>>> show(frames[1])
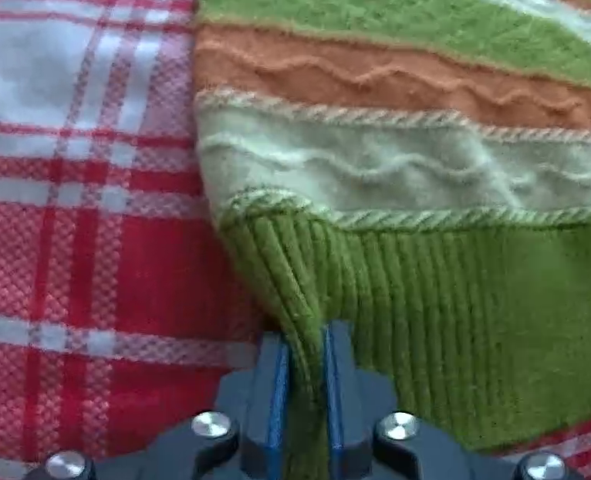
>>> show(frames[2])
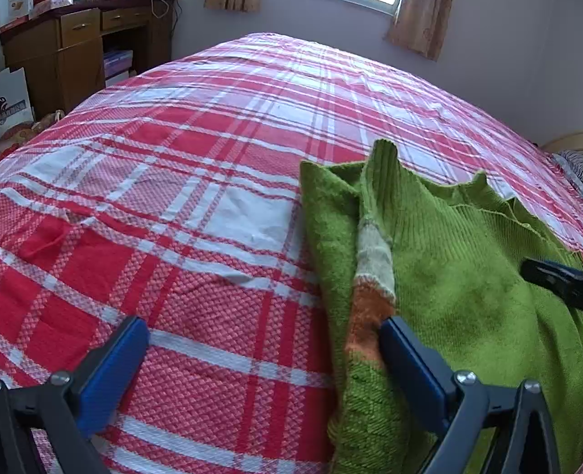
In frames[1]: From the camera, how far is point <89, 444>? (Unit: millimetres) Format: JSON {"answer_mm": 108}
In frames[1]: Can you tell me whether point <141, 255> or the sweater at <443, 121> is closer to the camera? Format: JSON {"answer": "point <141, 255>"}
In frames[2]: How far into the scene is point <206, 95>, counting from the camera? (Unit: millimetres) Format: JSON {"answer_mm": 269}
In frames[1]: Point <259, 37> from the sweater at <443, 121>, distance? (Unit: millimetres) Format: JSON {"answer_mm": 68}
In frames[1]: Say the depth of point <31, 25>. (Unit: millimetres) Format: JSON {"answer_mm": 132}
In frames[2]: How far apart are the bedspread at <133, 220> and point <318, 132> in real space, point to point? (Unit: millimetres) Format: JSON {"answer_mm": 195}
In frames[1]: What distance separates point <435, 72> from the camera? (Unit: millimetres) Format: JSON {"answer_mm": 160}
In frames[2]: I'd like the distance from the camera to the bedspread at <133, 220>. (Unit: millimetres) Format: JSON {"answer_mm": 131}
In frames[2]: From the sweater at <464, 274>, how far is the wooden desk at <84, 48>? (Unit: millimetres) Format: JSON {"answer_mm": 1555}
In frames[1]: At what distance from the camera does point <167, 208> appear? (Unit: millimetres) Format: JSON {"answer_mm": 127}
